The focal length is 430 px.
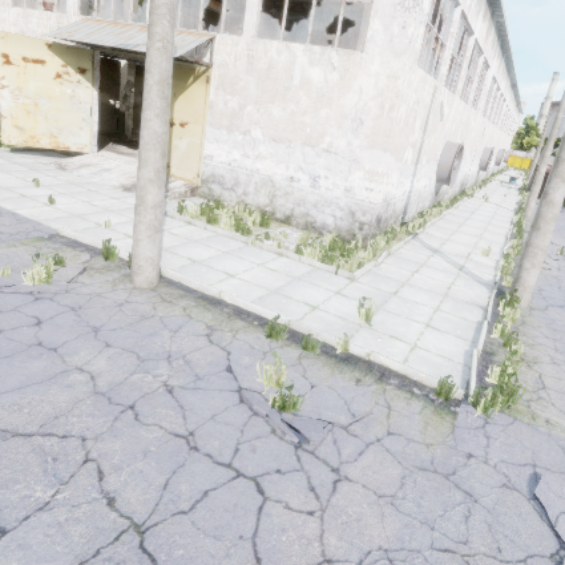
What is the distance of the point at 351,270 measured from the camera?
10246mm

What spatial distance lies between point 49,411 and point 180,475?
5.60 ft

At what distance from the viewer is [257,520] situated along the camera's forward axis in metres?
4.17

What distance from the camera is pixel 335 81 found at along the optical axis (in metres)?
11.6

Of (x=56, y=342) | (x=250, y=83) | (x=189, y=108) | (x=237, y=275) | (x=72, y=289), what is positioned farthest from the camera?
(x=189, y=108)

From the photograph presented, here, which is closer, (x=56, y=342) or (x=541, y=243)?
(x=56, y=342)

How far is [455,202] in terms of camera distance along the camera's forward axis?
75.1ft

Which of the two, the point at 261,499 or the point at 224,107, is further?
the point at 224,107

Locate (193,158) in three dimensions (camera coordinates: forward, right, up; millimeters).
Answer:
(14928, -3060, 4384)

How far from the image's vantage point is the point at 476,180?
115 ft

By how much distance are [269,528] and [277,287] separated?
17.5 ft

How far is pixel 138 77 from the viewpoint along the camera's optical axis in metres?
25.2

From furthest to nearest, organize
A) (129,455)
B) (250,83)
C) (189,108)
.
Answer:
(189,108) > (250,83) > (129,455)

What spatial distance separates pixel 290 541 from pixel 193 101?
1365 centimetres

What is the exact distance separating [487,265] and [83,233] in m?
11.4

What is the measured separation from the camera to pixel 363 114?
11.4 meters

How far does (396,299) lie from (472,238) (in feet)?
28.4

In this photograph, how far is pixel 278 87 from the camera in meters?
12.5

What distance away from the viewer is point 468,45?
55.1 feet

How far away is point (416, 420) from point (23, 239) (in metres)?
8.50

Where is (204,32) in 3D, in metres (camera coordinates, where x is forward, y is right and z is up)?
(13.32, -2.51, 8.09)

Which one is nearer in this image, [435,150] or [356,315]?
[356,315]

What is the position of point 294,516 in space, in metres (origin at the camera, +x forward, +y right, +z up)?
(4.24, 0.14, -2.16)
